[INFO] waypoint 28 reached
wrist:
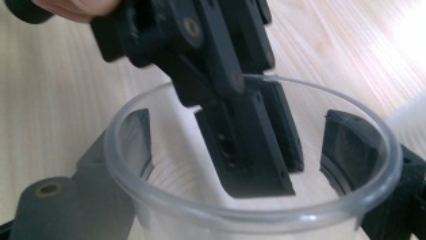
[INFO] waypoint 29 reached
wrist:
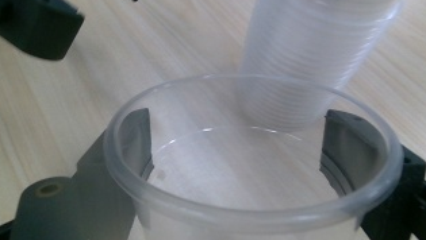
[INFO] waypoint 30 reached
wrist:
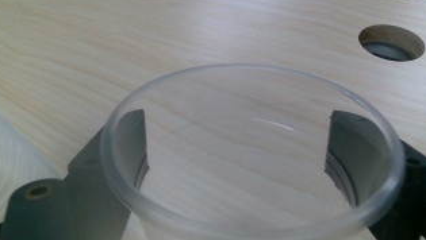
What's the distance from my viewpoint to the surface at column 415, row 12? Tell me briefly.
Roughly 264 millimetres from the viewpoint.
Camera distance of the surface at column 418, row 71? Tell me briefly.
That's 216 millimetres.
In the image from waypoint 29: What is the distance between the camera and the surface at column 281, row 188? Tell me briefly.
Around 176 millimetres.
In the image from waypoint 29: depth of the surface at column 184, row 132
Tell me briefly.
173 millimetres or so.
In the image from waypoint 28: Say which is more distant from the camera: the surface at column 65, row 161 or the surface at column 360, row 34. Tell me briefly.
That's the surface at column 360, row 34.
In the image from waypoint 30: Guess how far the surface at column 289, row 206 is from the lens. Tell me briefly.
About 164 millimetres.
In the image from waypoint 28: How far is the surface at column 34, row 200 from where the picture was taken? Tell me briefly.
62 millimetres from the camera.
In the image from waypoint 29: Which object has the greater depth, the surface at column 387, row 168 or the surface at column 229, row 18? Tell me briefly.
That's the surface at column 229, row 18.
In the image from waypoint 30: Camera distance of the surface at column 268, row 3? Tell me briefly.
I'd estimate 290 millimetres.
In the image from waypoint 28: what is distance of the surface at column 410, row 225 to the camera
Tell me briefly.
Around 76 millimetres.
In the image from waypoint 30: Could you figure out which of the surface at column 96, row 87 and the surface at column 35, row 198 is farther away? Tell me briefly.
The farther one is the surface at column 96, row 87.
